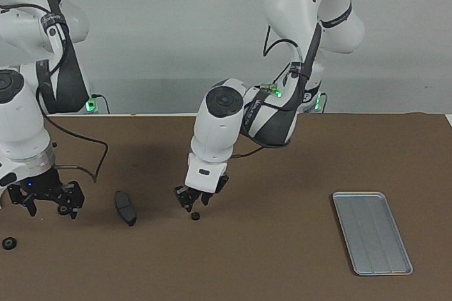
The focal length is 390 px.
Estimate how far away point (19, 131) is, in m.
0.64
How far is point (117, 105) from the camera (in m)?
2.03
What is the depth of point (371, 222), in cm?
101.7
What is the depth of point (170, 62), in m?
1.83
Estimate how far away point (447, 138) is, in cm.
120.7
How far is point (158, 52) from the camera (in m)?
1.77
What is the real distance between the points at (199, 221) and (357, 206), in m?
0.42
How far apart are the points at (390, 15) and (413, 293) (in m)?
1.30
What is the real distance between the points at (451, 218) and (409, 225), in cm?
12.4
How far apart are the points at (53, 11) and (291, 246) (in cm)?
73.7
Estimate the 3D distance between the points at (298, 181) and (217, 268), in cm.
36.0
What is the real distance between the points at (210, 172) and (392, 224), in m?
0.55
